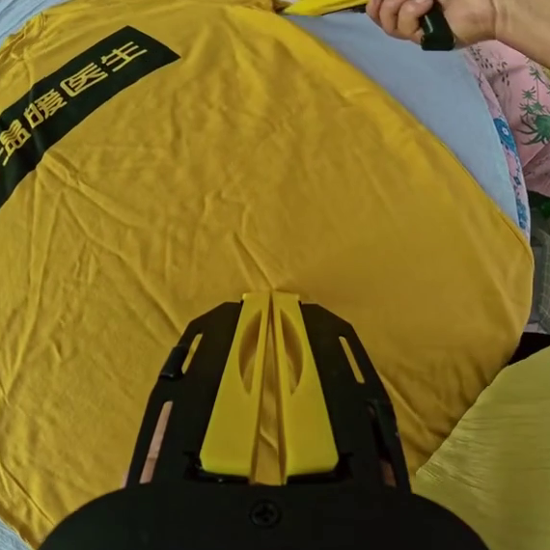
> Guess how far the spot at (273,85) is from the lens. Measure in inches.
10.6 inches
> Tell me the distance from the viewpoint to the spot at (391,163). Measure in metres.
0.275 metres
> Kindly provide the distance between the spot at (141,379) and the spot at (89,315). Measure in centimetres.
7.4 centimetres
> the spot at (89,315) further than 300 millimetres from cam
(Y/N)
N
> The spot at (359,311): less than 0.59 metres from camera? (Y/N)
Y
